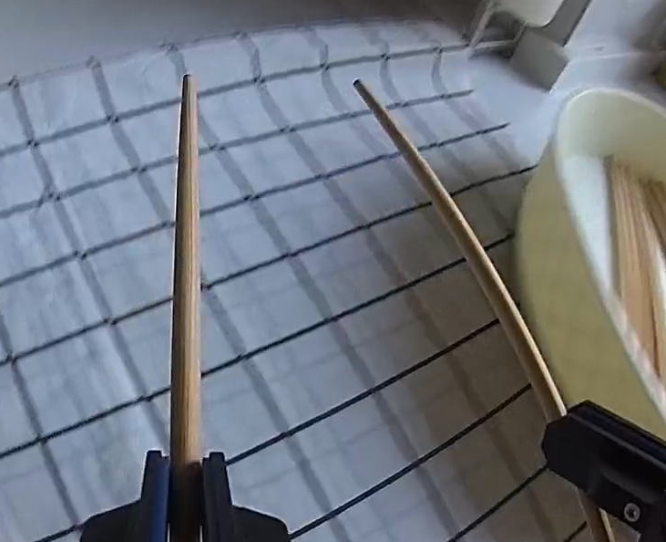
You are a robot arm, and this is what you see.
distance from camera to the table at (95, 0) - 367 mm
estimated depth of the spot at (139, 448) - 203 mm
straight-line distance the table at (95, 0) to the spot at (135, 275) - 259 mm
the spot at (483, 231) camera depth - 329 mm
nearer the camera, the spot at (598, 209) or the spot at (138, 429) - the spot at (138, 429)
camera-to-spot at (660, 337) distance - 295 mm
